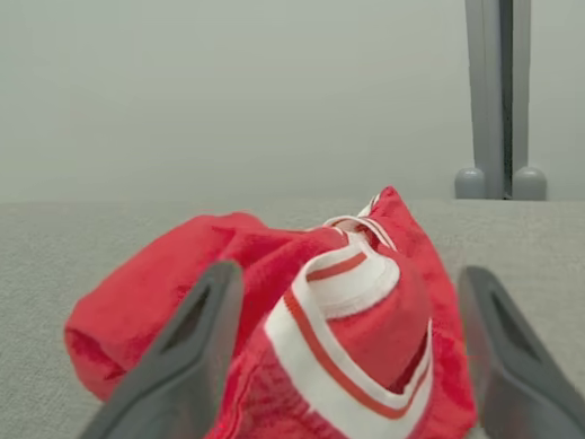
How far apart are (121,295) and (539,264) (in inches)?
9.12

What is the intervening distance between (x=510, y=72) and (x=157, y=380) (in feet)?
2.04

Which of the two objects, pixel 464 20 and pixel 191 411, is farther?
pixel 464 20

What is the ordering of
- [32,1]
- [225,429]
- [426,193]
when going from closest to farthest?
1. [225,429]
2. [426,193]
3. [32,1]

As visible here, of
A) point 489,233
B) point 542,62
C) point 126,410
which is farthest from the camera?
point 542,62

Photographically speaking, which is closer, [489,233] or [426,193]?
[489,233]

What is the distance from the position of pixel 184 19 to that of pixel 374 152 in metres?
0.29

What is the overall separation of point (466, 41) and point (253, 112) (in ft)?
0.96

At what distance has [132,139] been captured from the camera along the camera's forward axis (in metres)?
0.87

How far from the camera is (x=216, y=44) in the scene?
72.7cm

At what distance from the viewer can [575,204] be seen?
382mm

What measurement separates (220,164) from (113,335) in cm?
65.8

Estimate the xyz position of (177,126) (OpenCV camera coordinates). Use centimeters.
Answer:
(-16.3, -13.2, 82.5)

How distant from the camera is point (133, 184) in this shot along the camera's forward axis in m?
0.92

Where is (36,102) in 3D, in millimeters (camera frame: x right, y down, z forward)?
(-396, -182, 915)

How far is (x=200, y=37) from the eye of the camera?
28.82 inches

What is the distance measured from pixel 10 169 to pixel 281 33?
24.09 inches

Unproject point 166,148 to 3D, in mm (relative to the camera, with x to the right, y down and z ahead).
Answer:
(-186, -105, 855)

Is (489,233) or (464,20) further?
(464,20)

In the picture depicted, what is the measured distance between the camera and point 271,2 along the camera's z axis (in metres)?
0.67

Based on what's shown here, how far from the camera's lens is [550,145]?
617mm

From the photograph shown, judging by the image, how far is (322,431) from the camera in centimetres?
14.9

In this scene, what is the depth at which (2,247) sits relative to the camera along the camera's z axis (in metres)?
0.50
